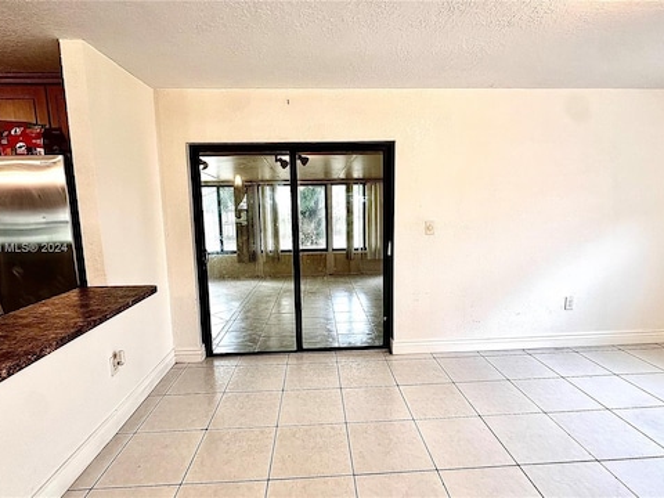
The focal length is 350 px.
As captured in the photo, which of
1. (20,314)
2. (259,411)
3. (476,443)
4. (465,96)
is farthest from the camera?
(465,96)

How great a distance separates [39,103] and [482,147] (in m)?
3.37

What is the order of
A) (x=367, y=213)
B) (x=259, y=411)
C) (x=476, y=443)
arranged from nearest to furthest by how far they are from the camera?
(x=476, y=443) → (x=259, y=411) → (x=367, y=213)

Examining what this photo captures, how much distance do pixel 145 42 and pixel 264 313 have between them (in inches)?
111

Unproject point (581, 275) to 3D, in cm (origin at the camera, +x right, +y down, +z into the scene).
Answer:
(228, 25, 317)

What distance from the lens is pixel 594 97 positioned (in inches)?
117

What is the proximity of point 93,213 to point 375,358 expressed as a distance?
2.40 meters

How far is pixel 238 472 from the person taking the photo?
5.91ft

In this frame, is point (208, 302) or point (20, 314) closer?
point (20, 314)

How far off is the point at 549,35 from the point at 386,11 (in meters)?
1.01

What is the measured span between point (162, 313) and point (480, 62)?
121 inches

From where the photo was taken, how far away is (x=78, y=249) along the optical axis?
7.14 ft

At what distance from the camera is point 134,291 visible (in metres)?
2.03

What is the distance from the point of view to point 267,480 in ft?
5.70

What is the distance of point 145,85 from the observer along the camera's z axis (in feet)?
8.88

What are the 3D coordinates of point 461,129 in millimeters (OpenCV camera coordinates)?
(1104, -1020, 2968)

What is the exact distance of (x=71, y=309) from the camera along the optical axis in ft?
5.65

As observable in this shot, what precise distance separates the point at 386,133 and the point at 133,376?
2.65 m

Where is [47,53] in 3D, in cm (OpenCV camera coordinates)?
(-175, -120, 215)

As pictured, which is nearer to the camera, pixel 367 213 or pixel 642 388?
pixel 642 388

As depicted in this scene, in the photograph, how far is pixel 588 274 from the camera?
3.17m

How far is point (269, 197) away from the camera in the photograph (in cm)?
322
